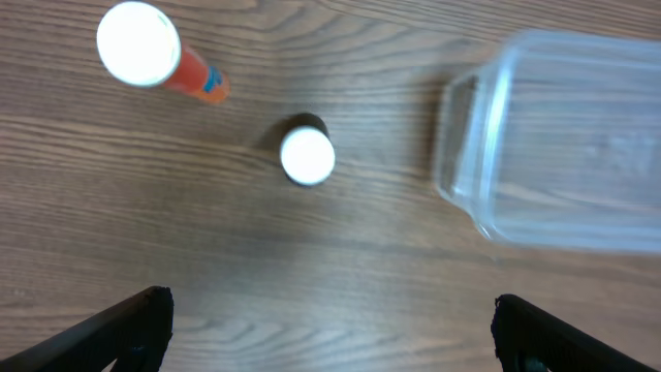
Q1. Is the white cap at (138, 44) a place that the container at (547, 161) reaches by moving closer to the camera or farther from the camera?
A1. Closer.

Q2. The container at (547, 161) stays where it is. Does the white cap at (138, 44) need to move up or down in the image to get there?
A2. Down.

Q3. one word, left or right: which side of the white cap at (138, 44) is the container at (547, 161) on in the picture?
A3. Right.

